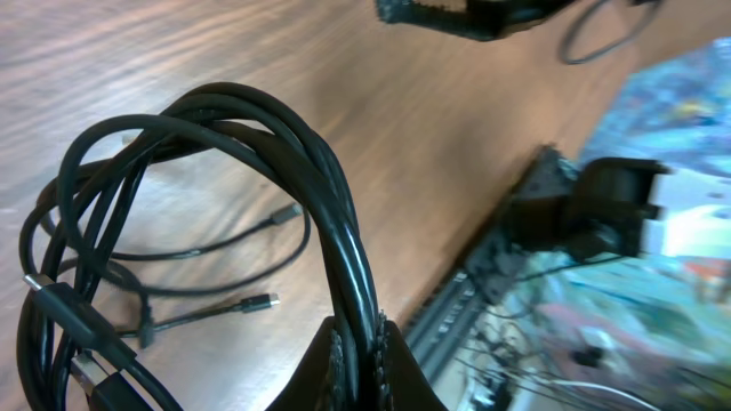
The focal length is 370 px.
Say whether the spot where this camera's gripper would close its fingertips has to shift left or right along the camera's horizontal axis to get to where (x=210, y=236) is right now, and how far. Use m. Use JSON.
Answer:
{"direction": "left", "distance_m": 0.125}

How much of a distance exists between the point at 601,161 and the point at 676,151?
66.1cm

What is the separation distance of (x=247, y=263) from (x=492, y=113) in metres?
0.359

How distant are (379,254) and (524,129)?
292mm

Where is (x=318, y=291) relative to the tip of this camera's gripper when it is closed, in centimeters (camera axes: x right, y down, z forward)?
(-4.3, 4.4, 24.3)

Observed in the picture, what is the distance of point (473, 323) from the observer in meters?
0.398

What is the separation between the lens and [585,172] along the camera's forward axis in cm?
35.0

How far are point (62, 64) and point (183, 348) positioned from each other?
8.88 inches

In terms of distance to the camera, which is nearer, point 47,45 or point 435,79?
point 47,45

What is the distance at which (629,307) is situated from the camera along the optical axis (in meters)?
1.195

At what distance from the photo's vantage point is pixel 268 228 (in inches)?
12.72

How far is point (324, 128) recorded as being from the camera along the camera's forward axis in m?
0.362

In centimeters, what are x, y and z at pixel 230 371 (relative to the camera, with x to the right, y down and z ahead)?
(-10.8, 13.2, 29.4)

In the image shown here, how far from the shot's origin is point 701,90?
714mm

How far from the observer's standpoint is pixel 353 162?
37.3cm

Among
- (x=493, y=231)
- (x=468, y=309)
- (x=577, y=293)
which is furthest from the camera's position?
(x=577, y=293)

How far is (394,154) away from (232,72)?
0.580 feet

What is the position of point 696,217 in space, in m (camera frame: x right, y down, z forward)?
(0.255, 0.009, 0.285)

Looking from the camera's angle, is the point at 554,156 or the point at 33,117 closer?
the point at 33,117

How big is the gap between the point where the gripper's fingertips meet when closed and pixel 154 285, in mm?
241

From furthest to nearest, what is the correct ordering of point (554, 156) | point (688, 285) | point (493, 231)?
point (688, 285)
point (554, 156)
point (493, 231)

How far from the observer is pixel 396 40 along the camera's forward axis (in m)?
0.420

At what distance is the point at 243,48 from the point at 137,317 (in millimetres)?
239

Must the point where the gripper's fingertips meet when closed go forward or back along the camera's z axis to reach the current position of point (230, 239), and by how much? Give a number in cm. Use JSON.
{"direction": "forward", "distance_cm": 21.1}

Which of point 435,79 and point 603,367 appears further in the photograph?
point 603,367

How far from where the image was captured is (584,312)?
1351 millimetres

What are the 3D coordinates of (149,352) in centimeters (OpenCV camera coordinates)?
(-15.9, 10.7, 26.9)
